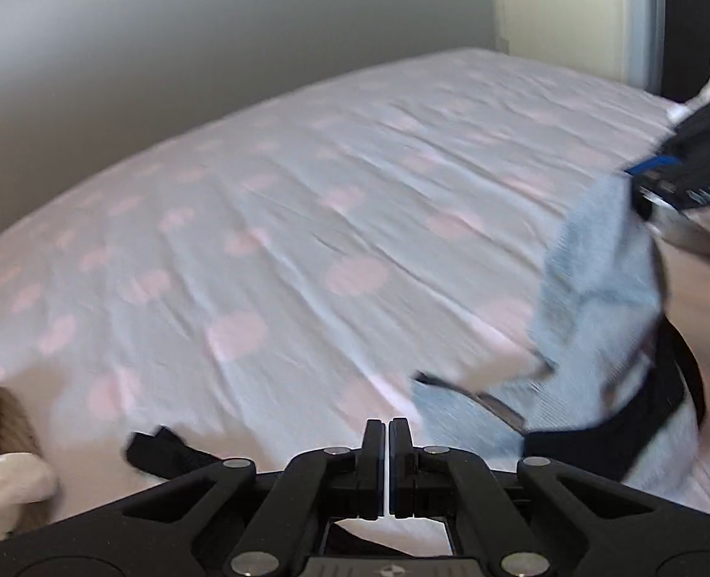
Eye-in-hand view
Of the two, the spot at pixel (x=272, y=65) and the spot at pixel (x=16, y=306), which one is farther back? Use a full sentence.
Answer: As for the spot at pixel (x=272, y=65) and the spot at pixel (x=16, y=306), the farther away is the spot at pixel (x=272, y=65).
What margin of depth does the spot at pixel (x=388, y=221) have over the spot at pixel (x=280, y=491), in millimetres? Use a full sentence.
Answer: With the spot at pixel (x=280, y=491) set to zero depth, the spot at pixel (x=388, y=221) sits at 506 mm.
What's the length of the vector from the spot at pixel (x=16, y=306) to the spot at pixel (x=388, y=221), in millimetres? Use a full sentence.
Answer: The spot at pixel (x=16, y=306) and the spot at pixel (x=388, y=221) are 644 mm apart.
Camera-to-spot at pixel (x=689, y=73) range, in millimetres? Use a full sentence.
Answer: The estimated depth of the spot at pixel (x=689, y=73) from the camera is 1364 mm.
